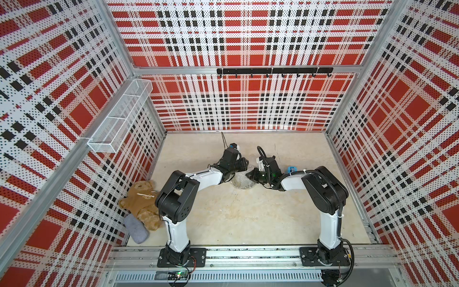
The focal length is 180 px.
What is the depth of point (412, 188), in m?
0.681
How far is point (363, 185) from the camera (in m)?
0.952
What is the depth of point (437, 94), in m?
0.593
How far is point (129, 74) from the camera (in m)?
0.906
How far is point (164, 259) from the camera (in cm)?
74.0
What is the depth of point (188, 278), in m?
0.702
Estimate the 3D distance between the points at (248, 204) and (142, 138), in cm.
72.5
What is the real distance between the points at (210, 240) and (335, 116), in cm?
105.9
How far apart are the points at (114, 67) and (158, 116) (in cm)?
39.7
